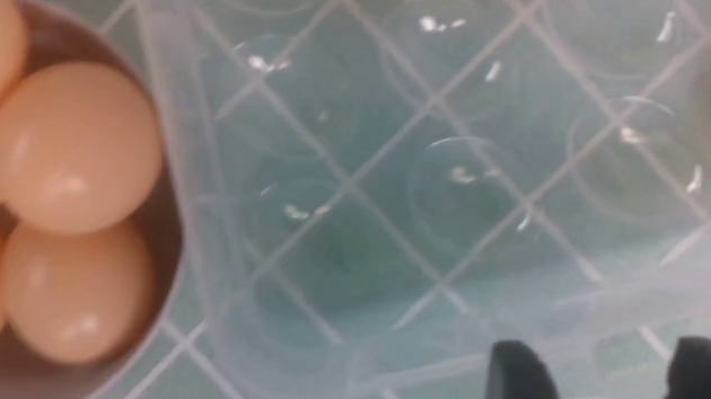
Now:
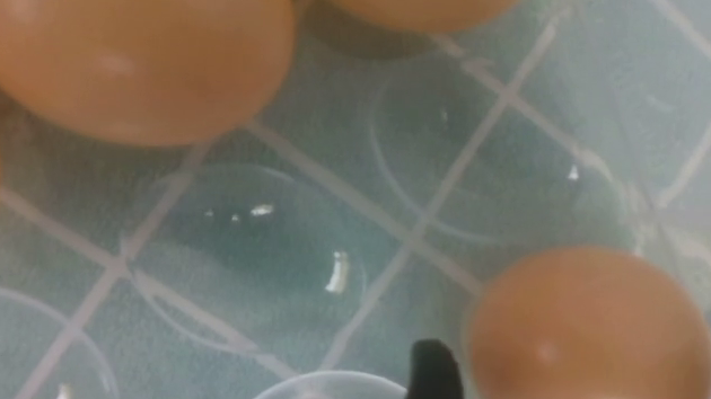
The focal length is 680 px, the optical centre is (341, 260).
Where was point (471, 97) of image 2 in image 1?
out of view
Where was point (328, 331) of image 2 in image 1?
[640, 84]
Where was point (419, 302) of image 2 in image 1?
[705, 78]
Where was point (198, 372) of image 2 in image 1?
[552, 90]
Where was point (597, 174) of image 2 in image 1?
out of view
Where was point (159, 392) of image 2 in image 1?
[527, 98]
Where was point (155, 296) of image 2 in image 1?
[538, 37]
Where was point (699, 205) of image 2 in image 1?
out of view
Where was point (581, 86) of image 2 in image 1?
out of view
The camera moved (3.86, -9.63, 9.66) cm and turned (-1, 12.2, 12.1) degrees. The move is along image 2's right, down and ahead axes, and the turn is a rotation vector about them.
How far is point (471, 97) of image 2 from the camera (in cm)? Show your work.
Match in image 1: out of view, so can't triangulate
Estimated depth: about 15.7 cm
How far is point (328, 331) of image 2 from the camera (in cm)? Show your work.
Match in image 1: (640, 84)
Lens distortion: small
With the camera's turn undone = (640, 84) rotated by (1, -12.2, -12.1) degrees = (441, 41)
Parallax in y = 41 - 331 = -290 px
Pixels from centre = 41 - 260 = -219 px
Depth = (focal length * move down - pixels from centre * move ahead) / parallax = (680 * (-9.63) - (-219) * 9.66) / (-290) = (-6548.4 - (-2115.54)) / (-290) = -4432.86 / (-290) = 15.3 cm
